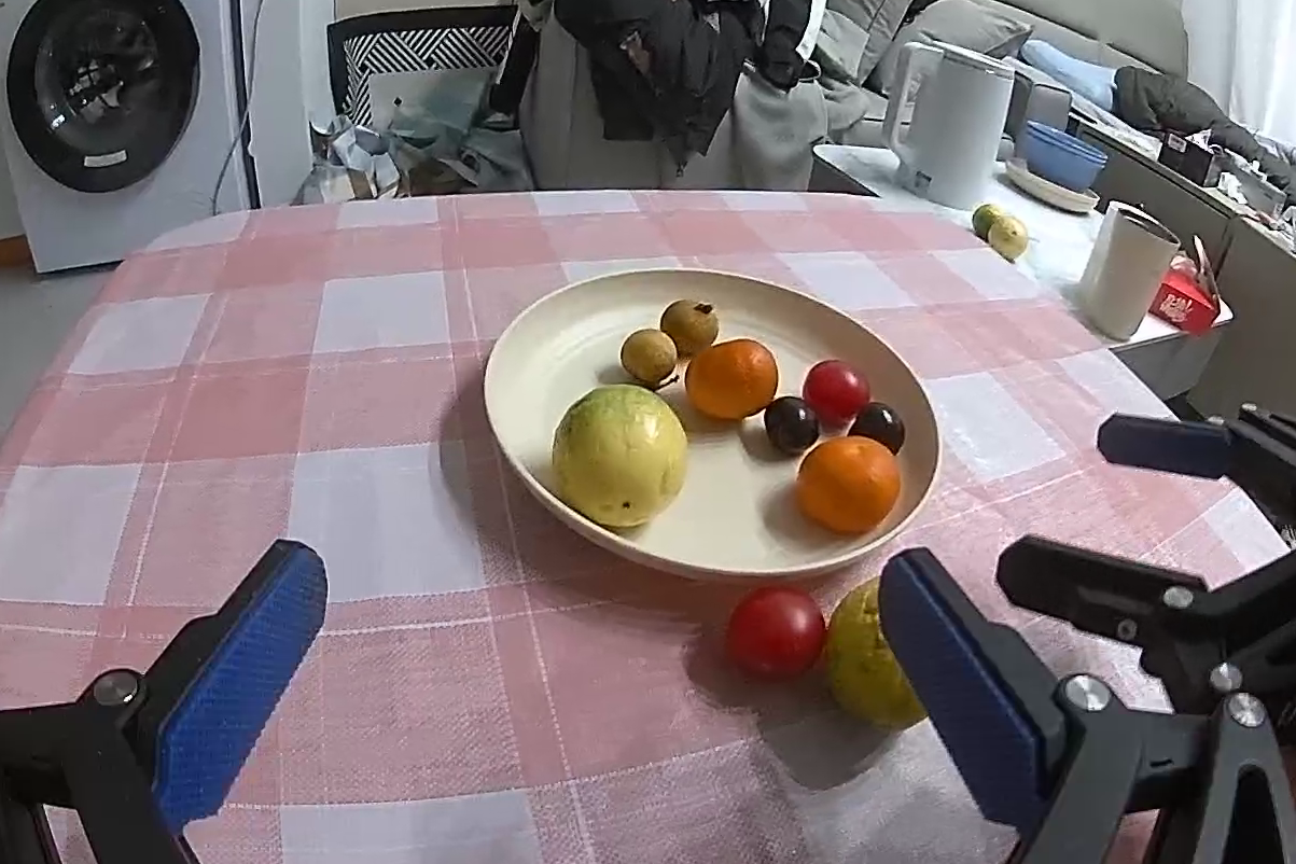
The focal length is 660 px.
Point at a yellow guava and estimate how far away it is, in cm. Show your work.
Location: (618, 455)
Endpoints: (562, 413), (676, 497)
Apparent size = √((676 − 562)² + (497 − 413)²) = 142 px
Real size ≈ 5.8 cm
Distance = focal length × real size ÷ apparent size = 660 × 5.8 ÷ 142 = 27.0 cm
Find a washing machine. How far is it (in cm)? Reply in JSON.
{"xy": [113, 78], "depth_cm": 114.5}
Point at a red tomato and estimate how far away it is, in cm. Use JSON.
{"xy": [776, 629], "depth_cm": 22.2}
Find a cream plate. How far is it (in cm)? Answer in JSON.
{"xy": [533, 337], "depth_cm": 37.0}
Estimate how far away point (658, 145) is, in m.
1.329
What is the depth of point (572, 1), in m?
1.238
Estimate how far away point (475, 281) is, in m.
0.453
